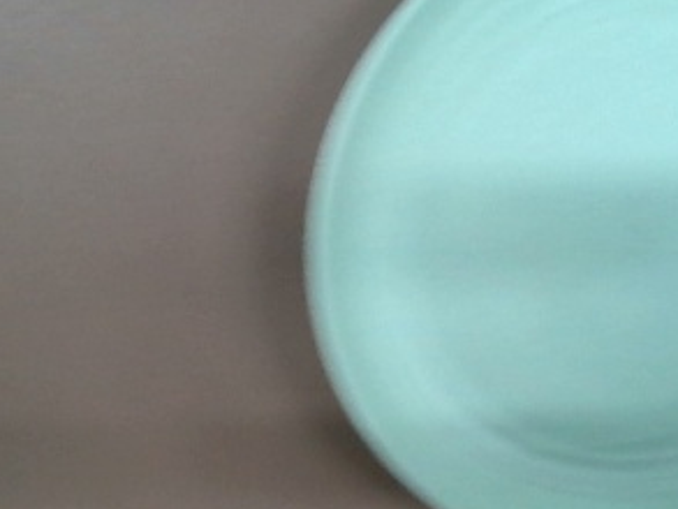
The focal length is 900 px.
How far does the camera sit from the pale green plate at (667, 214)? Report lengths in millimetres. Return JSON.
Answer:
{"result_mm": 306}
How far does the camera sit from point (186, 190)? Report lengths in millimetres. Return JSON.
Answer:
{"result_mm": 312}
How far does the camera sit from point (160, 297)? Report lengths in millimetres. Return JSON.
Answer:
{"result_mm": 320}
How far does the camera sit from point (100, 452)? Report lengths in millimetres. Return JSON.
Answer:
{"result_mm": 332}
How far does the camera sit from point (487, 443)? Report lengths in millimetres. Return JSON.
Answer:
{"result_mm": 317}
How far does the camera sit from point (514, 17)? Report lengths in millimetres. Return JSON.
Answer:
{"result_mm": 291}
